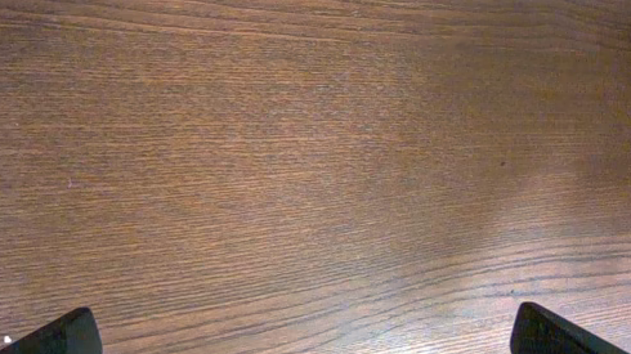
[request] I want to know how far point (156, 28) is from the camera. (in m) Round it.
[reply] 0.20 m.
[request] how much farther is point (569, 265) compared to point (75, 238)
(in m) Round it.
[reply] 0.09 m.
[request] What's the straight distance from point (569, 265) over to point (435, 344)? (in m) Round it.
[reply] 0.11 m.
[request] Point (296, 207) to point (156, 28), how far? (in m) Round it.
[reply] 0.11 m.
